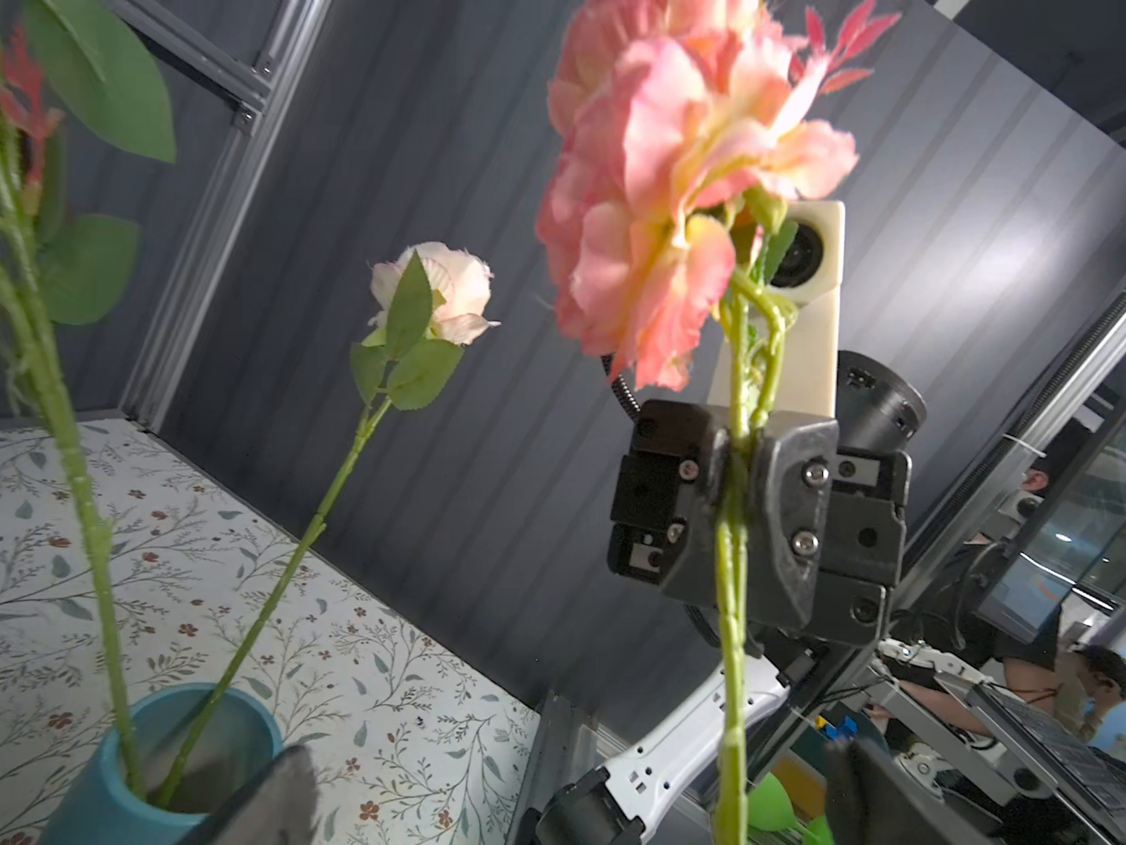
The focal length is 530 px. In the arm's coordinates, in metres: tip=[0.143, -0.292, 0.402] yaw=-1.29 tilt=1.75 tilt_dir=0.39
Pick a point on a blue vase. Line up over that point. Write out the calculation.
Blue vase: pixel (106, 833)
Where the gripper would land: below the image
Offset right in the image ≈ -0.100 m
Offset up in the image ≈ 0.089 m
Image right, in the arm's axes = (cos(yaw), sin(yaw)) = (cos(-1.29), sin(-1.29)) = (0.277, -0.961)
Image up, in the arm's axes = (-sin(yaw), cos(yaw)) = (0.961, 0.277)
Move = offset right × image right + offset up × image up = -0.100 × (0.277, -0.961) + 0.089 × (0.961, 0.277) = (0.058, 0.121) m
New position = tip + move = (0.143, -0.292) + (0.058, 0.121) = (0.201, -0.171) m
Distance to move = √(0.058² + 0.121²) = 0.134 m
Lined up before the move (within 0.02 m)? 0.134 ≥ 0.02, so no
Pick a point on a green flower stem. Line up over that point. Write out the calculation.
Green flower stem: pixel (211, 699)
Where the gripper would land: below the image
Offset right in the image ≈ -0.102 m
Offset up in the image ≈ 0.146 m
Image right, in the arm's axes = (cos(yaw), sin(yaw)) = (cos(-1.29), sin(-1.29)) = (0.277, -0.961)
Image up, in the arm's axes = (-sin(yaw), cos(yaw)) = (0.961, 0.277)
Move = offset right × image right + offset up × image up = -0.102 × (0.277, -0.961) + 0.146 × (0.961, 0.277) = (0.112, 0.138) m
New position = tip + move = (0.143, -0.292) + (0.112, 0.138) = (0.255, -0.154) m
Distance to move = √(0.112² + 0.138²) = 0.178 m
Lined up before the move (within 0.02 m)? 0.178 ≥ 0.02, so no
